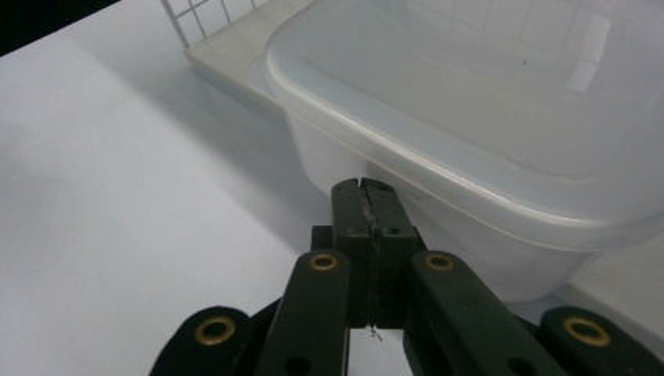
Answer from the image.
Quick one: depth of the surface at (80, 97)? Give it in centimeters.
25.4

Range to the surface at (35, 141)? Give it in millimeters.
230

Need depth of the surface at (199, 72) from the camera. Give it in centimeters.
25.5

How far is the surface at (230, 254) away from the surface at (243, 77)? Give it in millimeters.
118

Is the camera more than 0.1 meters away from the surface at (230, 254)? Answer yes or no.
Yes.

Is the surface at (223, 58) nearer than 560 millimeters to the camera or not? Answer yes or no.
Yes.

